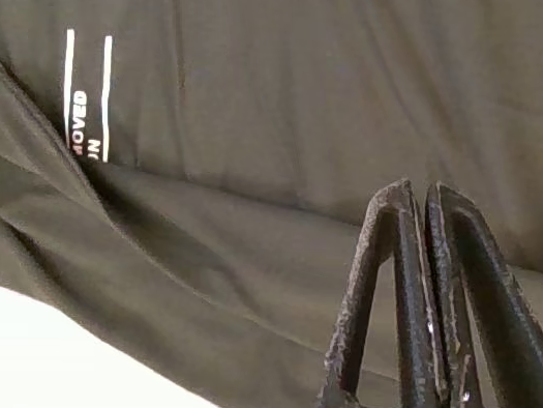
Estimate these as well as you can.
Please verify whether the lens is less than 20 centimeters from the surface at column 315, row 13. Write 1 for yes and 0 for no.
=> 0
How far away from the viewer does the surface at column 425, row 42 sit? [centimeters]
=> about 23.8 centimeters
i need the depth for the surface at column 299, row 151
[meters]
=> about 0.275 meters
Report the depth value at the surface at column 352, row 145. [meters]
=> about 0.260 meters
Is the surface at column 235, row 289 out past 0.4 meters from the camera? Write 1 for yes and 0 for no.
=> 0
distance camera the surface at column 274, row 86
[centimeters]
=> about 27.9 centimeters
